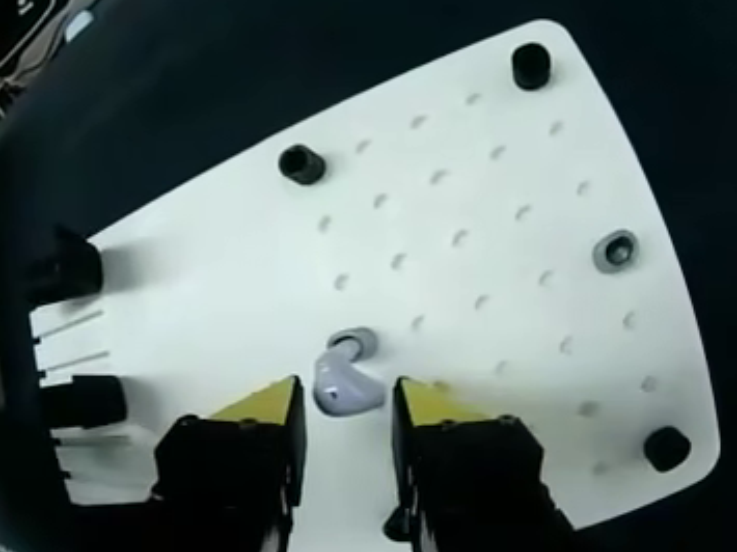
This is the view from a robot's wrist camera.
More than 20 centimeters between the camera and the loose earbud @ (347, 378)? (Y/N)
N
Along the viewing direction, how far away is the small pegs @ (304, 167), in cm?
13.4 centimeters, roughly.
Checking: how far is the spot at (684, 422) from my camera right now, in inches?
That's 4.0 inches.
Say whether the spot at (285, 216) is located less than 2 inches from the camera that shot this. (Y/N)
N
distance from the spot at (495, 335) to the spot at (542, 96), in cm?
~7.4 centimeters
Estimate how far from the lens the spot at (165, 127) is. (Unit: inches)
I'd estimate 7.2 inches.
